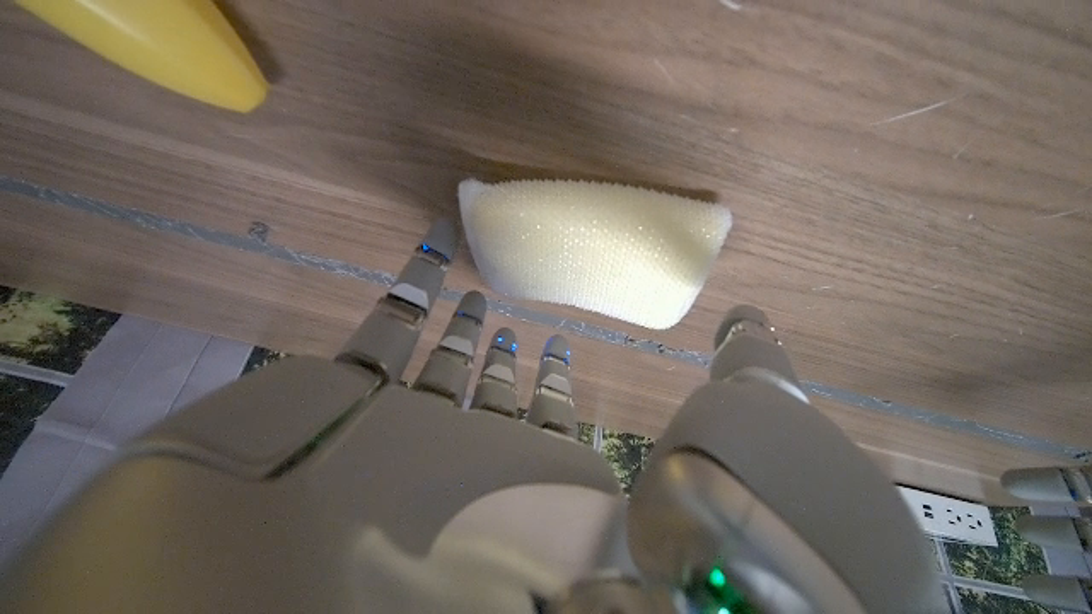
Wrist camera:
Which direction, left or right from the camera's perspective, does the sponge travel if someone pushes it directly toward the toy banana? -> left
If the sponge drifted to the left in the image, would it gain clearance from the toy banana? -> no
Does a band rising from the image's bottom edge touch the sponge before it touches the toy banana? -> yes
